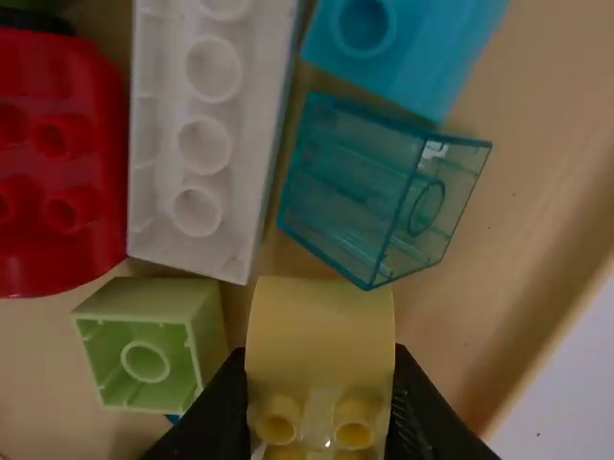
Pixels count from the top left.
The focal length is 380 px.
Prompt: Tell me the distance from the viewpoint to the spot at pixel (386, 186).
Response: about 75 millimeters

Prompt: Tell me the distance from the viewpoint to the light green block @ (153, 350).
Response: about 94 millimeters

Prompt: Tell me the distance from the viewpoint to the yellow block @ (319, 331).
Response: about 79 millimeters

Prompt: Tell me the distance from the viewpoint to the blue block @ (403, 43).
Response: about 57 millimeters

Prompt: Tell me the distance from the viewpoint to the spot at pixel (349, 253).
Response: about 80 millimeters

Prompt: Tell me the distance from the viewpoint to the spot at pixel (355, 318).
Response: about 81 millimeters

